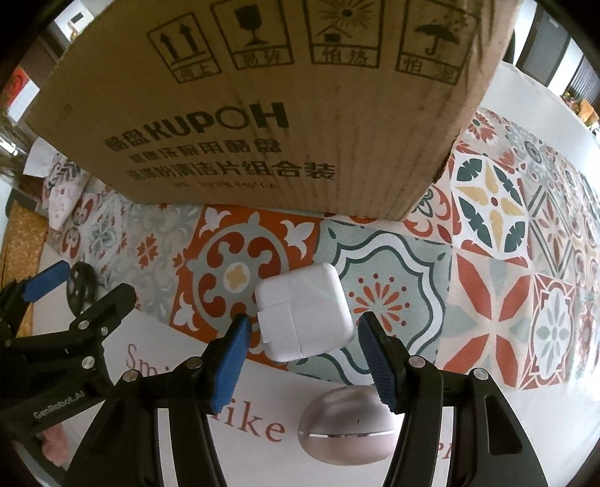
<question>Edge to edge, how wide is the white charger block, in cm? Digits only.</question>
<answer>4.4</answer>
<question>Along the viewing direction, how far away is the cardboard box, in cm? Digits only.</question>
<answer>6.0</answer>
